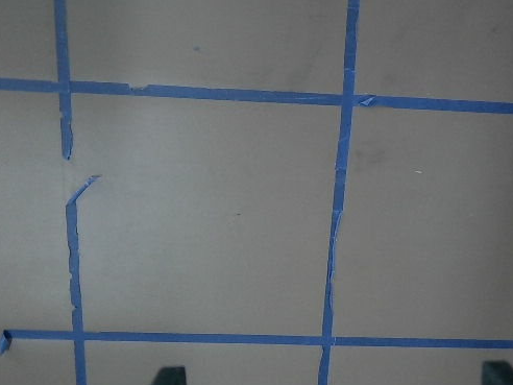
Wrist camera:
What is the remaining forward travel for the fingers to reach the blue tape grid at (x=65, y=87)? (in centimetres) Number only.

26.2

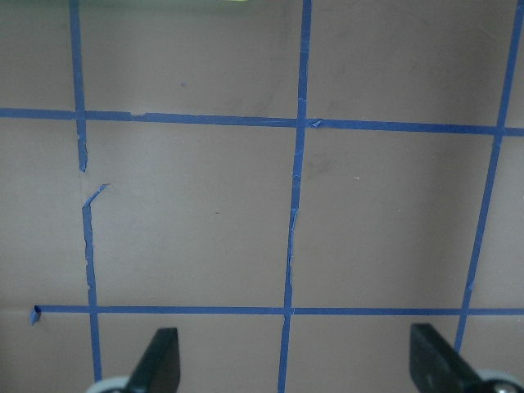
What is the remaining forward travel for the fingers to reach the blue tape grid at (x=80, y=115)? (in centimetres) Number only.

26.5

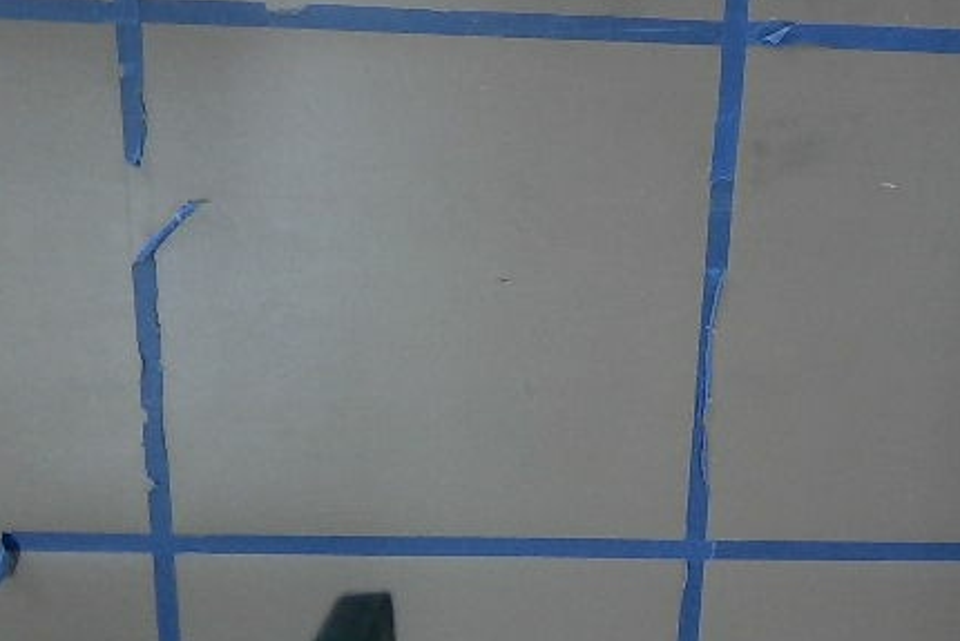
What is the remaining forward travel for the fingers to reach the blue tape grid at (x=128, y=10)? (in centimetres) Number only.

26.1

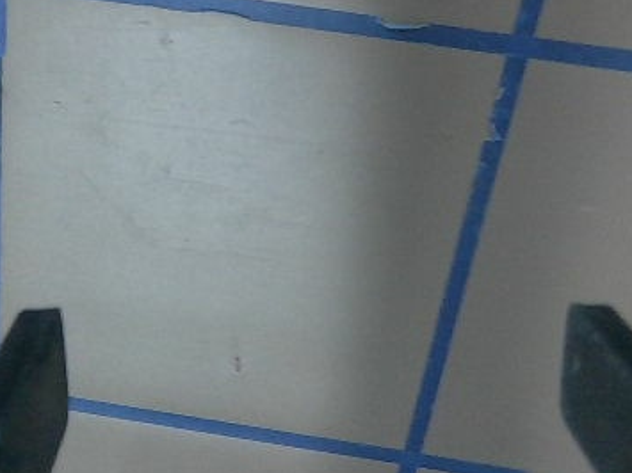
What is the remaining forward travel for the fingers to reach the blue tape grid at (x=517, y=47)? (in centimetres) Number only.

22.4

